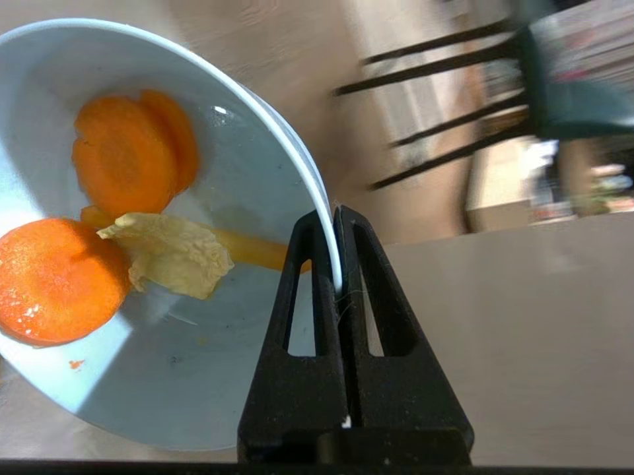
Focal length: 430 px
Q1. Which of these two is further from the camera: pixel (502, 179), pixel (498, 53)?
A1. Pixel (502, 179) sits farther back.

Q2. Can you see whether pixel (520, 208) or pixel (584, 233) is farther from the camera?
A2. My answer is pixel (520, 208).

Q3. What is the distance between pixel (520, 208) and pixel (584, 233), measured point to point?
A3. 2.10 m

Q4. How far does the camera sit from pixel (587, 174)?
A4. Maybe 3.00 m.

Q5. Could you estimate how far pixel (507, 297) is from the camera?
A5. It's about 0.65 m away.

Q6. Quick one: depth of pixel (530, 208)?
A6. 2.62 m, roughly.

